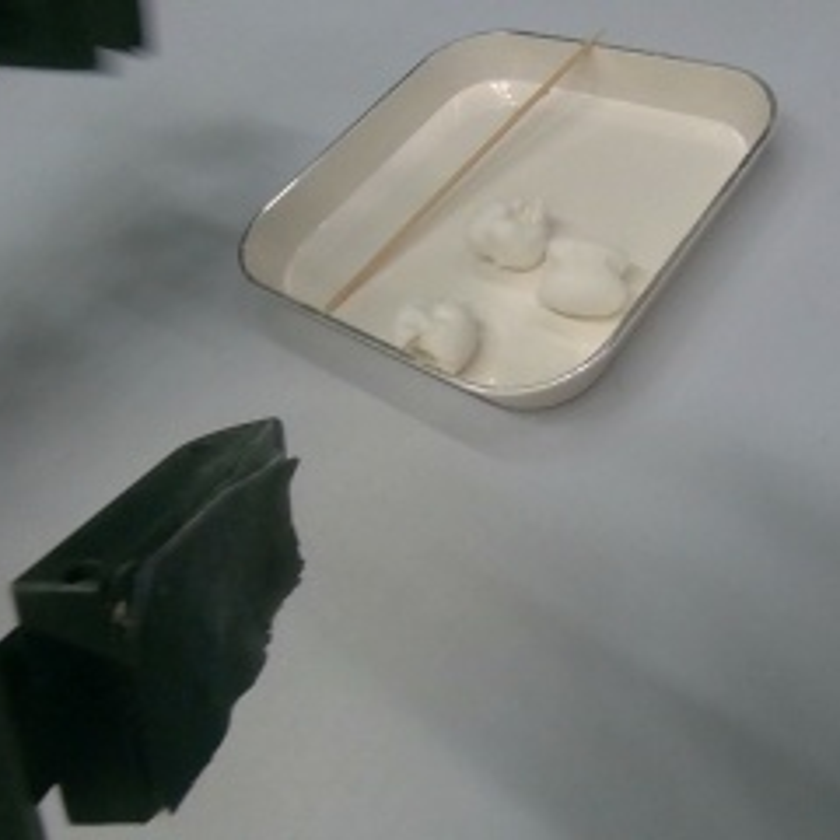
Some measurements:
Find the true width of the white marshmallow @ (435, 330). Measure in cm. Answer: roughly 2.4 centimeters
